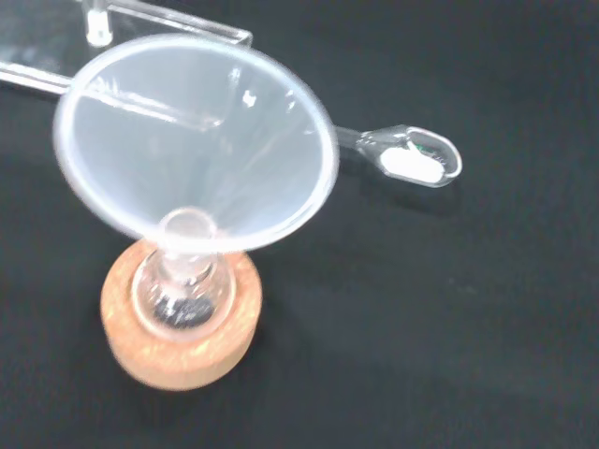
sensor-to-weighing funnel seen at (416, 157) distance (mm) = 400
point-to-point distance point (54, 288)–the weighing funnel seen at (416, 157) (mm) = 245
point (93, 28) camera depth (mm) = 394
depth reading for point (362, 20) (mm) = 480
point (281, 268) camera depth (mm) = 343
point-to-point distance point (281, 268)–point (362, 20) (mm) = 249
